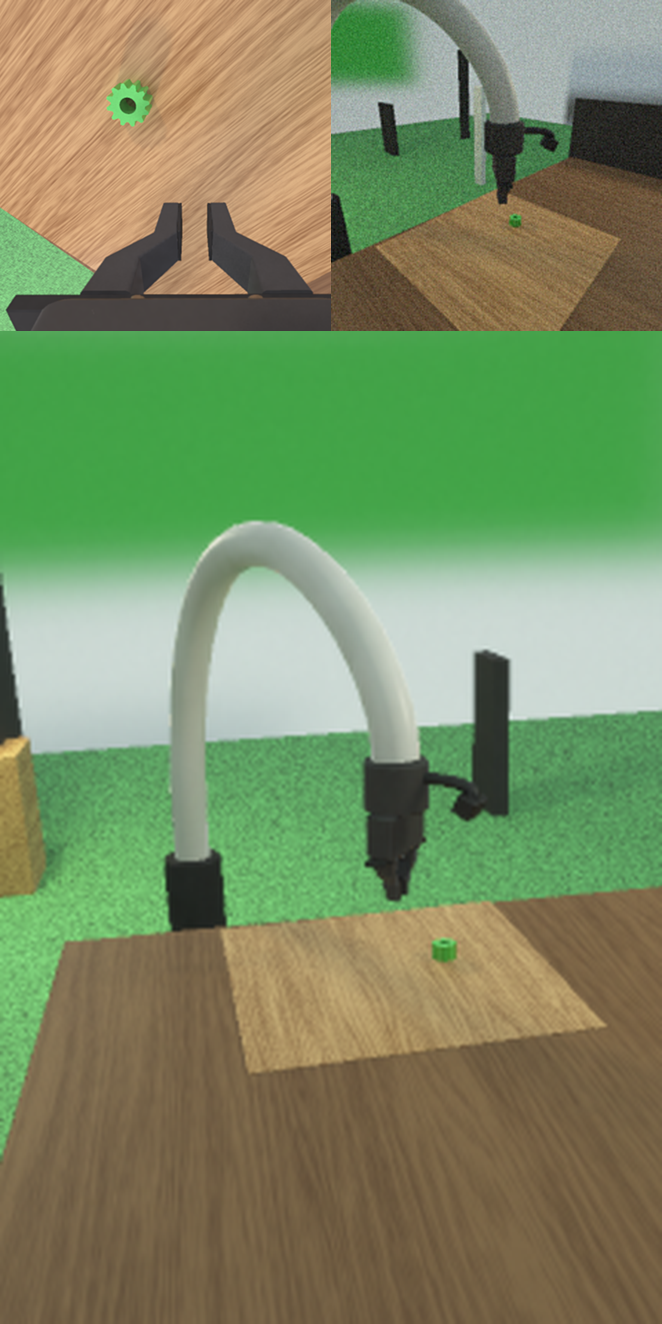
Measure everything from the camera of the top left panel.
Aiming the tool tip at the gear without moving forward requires 1.9 inches to the left and 1.5 inches up.
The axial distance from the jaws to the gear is 3.0 inches.
